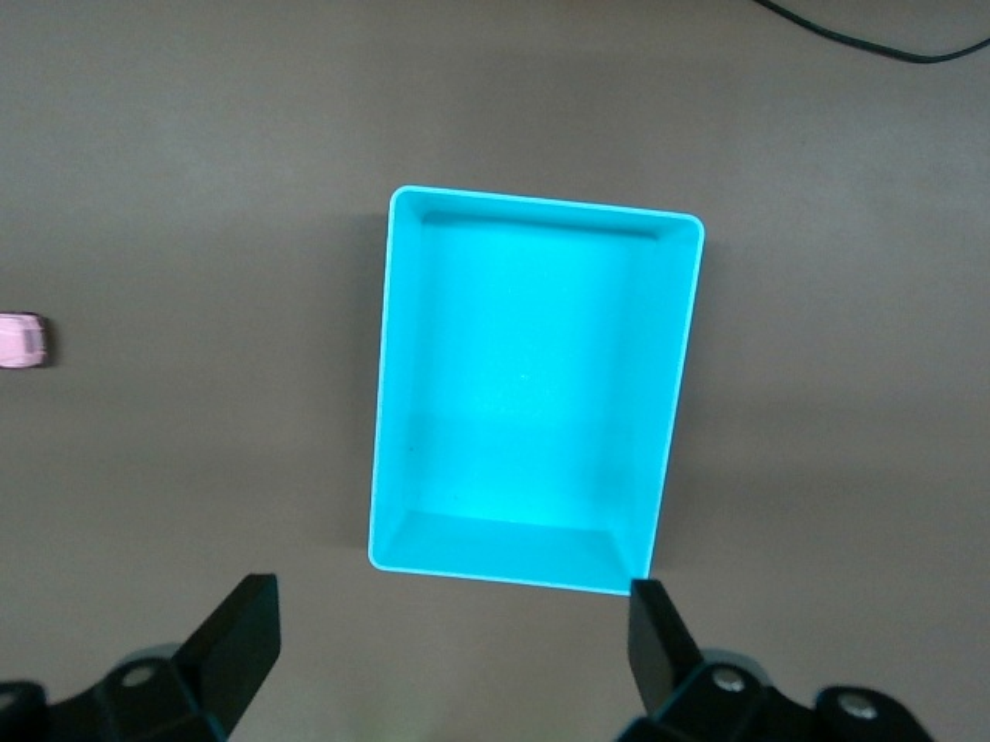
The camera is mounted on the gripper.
**Question:** Give a pixel on the bin, and its distance along the optical axis in cm.
**Answer:** (x=534, y=388), 57.5 centimetres

